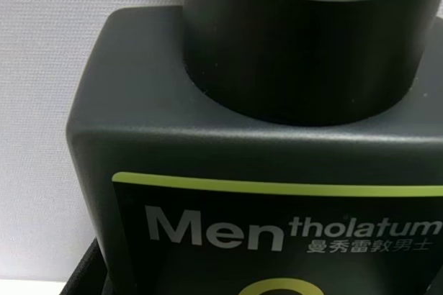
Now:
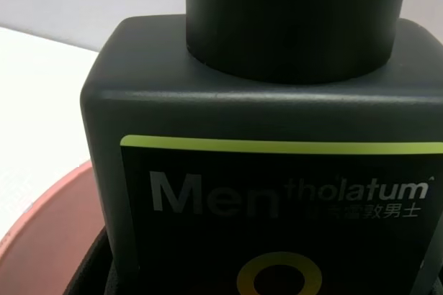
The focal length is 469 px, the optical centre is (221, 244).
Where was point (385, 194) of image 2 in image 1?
on the gripper
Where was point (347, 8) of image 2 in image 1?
on the gripper
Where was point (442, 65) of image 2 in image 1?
on the gripper
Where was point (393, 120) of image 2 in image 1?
on the gripper
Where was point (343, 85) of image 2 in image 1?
on the gripper
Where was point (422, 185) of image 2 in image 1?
on the gripper
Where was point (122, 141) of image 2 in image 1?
on the gripper
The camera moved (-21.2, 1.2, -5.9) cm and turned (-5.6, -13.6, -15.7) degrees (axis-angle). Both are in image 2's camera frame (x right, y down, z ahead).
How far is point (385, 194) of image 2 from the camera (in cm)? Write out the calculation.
In image 1: it moves with the camera, so can't triangulate
Depth by eye ~ 7.2 cm
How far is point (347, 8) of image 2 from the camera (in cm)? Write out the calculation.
In image 1: it moves with the camera, so can't triangulate
Depth by eye ~ 6.1 cm
